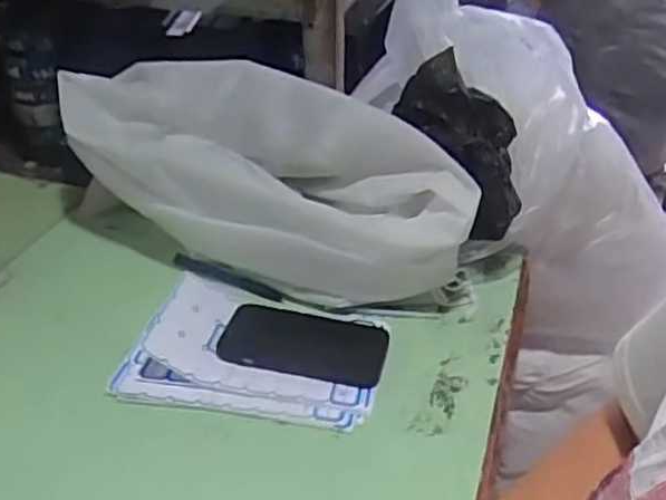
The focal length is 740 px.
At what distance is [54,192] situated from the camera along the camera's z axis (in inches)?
36.02

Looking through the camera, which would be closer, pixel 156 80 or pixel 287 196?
pixel 287 196

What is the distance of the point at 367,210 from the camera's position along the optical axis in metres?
0.77

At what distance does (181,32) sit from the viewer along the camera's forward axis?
3.581 feet

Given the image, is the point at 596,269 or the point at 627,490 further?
the point at 596,269

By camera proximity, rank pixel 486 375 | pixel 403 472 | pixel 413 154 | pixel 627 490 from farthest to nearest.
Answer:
pixel 413 154
pixel 486 375
pixel 403 472
pixel 627 490

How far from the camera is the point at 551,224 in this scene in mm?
792

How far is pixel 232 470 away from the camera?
57.0cm

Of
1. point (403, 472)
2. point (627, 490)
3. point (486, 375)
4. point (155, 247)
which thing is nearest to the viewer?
point (627, 490)

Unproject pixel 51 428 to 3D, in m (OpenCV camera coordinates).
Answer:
(-0.226, 0.143, 0.608)

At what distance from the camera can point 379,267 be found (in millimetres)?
686

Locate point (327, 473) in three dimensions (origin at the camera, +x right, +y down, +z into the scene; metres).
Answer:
(-0.004, 0.171, 0.568)

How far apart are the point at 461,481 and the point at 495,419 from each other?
7.4cm

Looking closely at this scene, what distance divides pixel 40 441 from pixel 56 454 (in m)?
0.02

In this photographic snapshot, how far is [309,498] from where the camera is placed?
1.813 ft

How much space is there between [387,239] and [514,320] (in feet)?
0.54

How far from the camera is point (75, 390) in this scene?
631mm

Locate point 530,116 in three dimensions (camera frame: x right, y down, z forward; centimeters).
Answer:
(21.7, -14.7, 80.9)

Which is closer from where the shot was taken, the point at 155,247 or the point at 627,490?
the point at 627,490

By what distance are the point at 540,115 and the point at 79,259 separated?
52.0 centimetres

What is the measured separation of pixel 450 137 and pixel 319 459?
340 mm

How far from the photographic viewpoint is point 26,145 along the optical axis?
40.05 inches

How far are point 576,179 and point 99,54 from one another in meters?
0.58
